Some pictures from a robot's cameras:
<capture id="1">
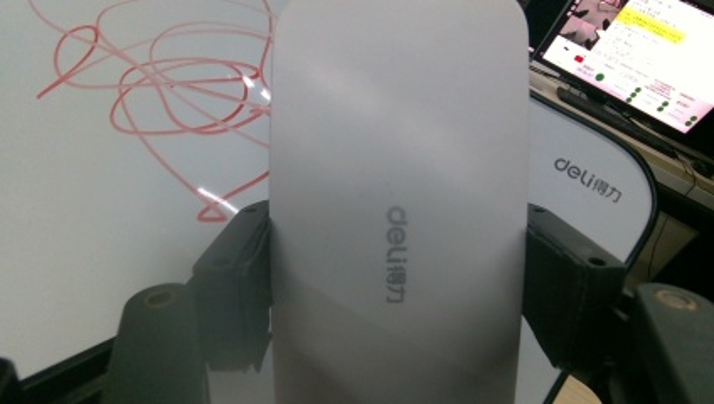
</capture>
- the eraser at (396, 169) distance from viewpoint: 8.2 cm
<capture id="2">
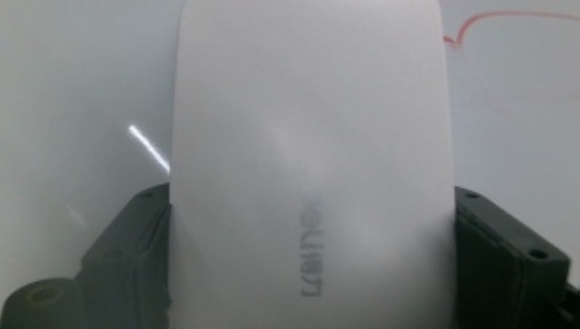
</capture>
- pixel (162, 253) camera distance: 7.9 cm
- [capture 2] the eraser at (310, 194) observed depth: 8.5 cm
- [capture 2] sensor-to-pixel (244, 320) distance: 8.2 cm
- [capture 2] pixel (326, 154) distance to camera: 8.6 cm
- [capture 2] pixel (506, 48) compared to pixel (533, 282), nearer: Pixel (533, 282)
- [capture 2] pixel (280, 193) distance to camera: 8.4 cm
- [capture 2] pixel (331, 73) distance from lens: 8.9 cm
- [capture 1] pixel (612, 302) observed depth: 6.8 cm
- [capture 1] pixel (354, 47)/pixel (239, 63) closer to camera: Pixel (354, 47)
